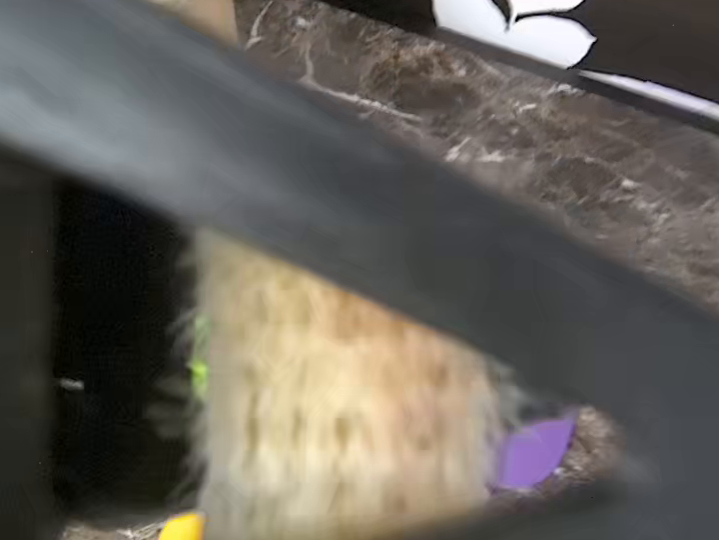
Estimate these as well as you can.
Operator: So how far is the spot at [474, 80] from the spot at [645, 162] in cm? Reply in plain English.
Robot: The spot at [645, 162] lies at a distance from the spot at [474, 80] of about 14.0 cm.
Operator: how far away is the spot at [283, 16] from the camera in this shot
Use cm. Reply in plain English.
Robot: The photo places the spot at [283, 16] at a depth of 58.4 cm.
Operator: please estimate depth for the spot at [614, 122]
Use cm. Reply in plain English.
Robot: The spot at [614, 122] sits 51.3 cm from the camera.
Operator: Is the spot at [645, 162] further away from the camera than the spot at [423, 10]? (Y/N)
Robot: N
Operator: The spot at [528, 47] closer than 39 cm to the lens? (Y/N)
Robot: N
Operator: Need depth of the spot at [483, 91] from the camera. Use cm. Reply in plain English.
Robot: The spot at [483, 91] lies at roughly 53.3 cm from the camera.
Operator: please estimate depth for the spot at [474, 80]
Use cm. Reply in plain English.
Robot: The camera is separated from the spot at [474, 80] by 53.8 cm.
